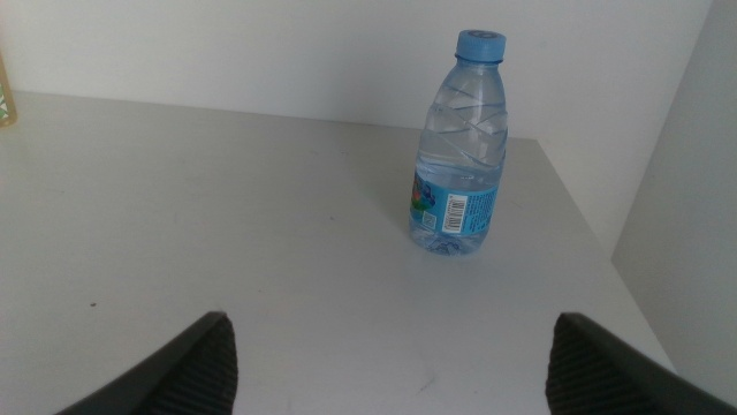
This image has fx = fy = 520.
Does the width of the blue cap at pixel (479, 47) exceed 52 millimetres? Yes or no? no
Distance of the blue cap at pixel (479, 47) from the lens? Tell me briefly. Estimated at 345 millimetres.
